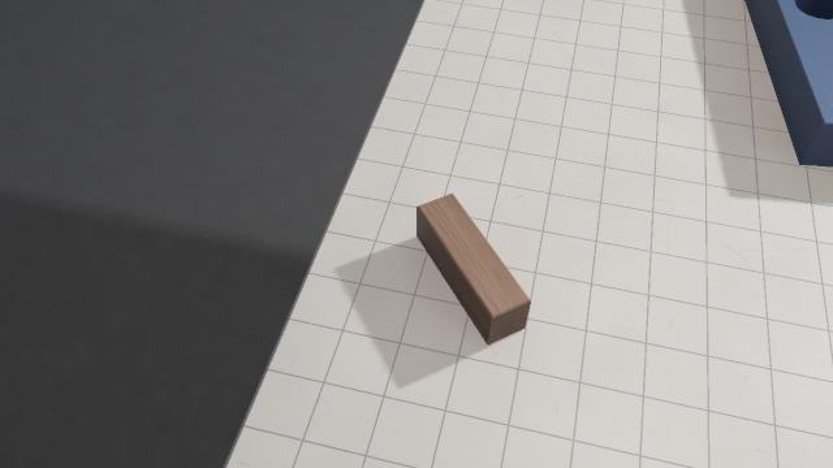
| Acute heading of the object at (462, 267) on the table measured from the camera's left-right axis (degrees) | 63 |
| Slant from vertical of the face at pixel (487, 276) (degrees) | 90 |
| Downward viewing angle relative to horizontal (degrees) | 51 |
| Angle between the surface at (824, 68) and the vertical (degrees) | 90 |
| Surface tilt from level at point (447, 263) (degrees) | 89 |
